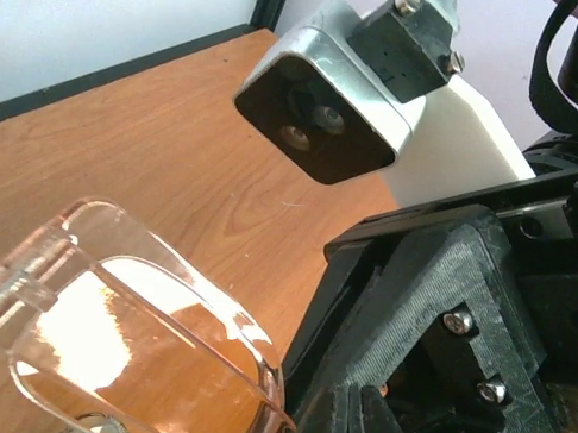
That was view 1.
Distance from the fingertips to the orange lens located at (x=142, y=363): 41 millimetres.
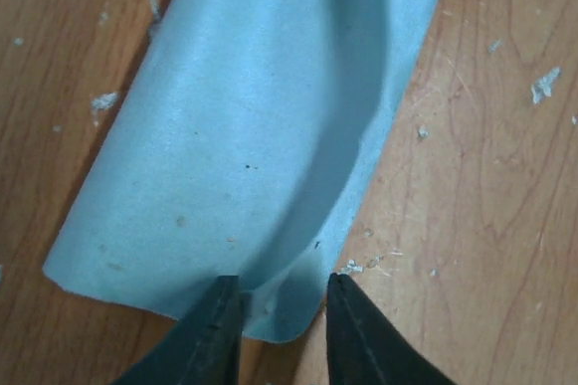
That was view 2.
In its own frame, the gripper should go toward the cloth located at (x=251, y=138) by 8 millimetres to the left and 35 millimetres up.
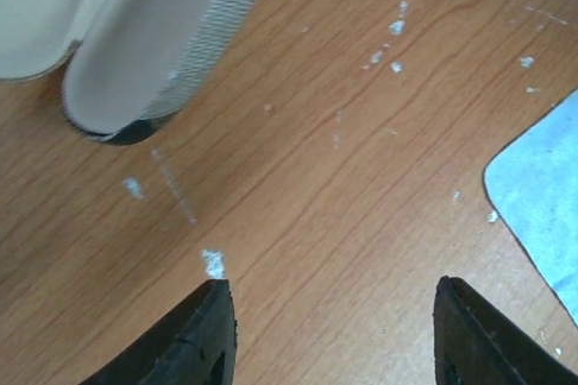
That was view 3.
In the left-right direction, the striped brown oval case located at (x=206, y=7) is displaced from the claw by 33 millimetres to the left.
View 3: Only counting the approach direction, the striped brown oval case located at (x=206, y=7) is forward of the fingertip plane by 50 millimetres.
